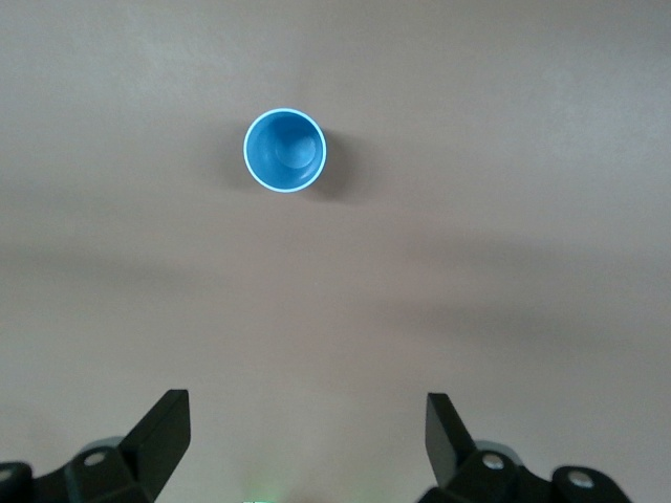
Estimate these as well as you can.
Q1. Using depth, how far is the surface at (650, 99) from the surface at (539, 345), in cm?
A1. Just about 32 cm.

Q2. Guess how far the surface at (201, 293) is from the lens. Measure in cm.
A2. Somewhere near 54 cm.

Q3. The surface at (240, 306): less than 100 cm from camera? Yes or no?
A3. yes

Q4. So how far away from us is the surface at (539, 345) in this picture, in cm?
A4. About 55 cm from the camera.

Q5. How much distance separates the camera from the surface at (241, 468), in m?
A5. Depth: 0.62 m.

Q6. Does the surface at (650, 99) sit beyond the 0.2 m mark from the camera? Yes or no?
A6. yes

